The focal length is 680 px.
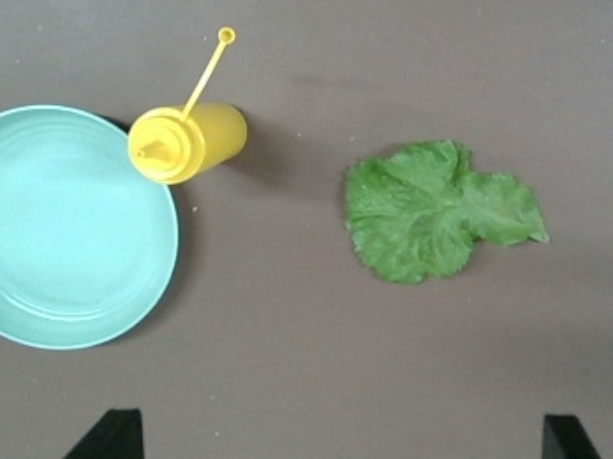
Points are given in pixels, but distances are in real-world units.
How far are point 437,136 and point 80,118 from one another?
0.928ft

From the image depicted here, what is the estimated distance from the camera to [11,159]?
0.578 m

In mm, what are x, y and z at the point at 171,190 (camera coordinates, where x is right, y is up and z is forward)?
(-109, 33, 579)

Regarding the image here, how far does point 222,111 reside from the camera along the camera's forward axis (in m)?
0.510

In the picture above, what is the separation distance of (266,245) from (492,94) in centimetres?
22.4

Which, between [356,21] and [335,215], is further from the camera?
[335,215]

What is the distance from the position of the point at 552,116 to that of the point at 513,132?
0.034 meters

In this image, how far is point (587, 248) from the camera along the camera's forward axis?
1.804 ft

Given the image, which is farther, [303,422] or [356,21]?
[303,422]

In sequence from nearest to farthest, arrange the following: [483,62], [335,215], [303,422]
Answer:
[483,62] < [335,215] < [303,422]

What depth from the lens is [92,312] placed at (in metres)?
0.597

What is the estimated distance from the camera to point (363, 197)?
549 millimetres

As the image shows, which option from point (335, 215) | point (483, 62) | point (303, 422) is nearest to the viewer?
point (483, 62)

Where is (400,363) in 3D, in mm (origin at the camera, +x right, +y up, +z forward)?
(82, -114, 588)

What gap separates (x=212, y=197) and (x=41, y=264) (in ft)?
0.499

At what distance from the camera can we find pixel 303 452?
0.615 meters

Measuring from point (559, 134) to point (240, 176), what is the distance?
264 mm

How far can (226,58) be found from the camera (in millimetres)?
551

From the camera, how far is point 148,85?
0.563m

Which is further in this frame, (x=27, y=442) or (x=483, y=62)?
(x=27, y=442)

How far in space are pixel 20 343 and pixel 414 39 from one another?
405 millimetres

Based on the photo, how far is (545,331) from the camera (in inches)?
22.38

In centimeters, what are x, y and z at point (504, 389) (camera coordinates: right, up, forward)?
(17.2, -13.9, 58.3)
